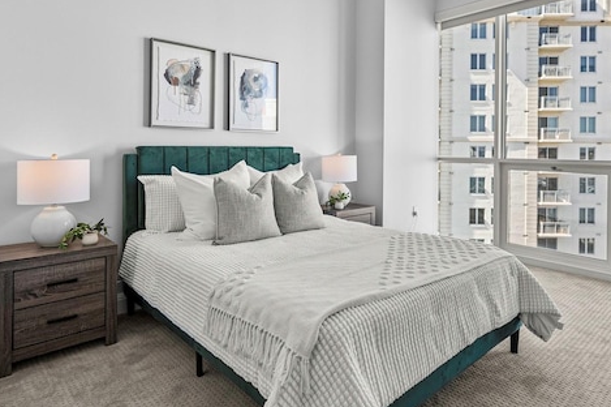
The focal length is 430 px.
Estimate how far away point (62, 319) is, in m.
2.32
